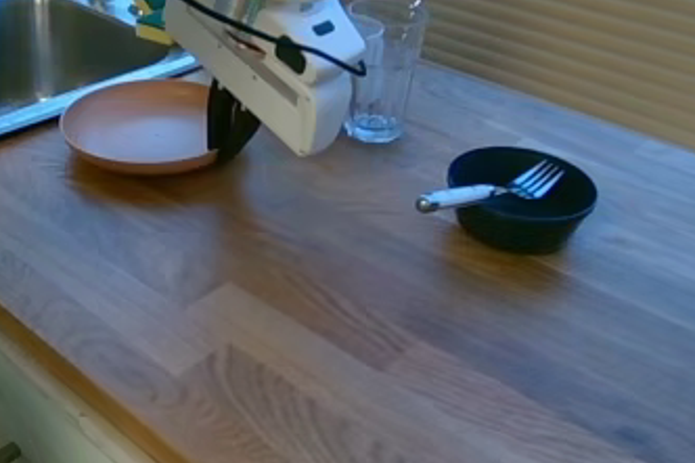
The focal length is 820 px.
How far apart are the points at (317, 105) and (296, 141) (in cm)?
5.1
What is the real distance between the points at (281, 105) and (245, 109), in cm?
5.5
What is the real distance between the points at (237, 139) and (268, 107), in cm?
6.9
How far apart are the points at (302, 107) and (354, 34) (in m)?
0.070
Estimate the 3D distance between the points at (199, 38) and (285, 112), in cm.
11.0
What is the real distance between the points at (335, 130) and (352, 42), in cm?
7.2
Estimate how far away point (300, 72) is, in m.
0.619
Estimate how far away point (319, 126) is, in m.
0.643
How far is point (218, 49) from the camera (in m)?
0.704
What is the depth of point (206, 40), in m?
0.712
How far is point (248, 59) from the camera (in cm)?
68.4
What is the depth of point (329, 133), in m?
0.658
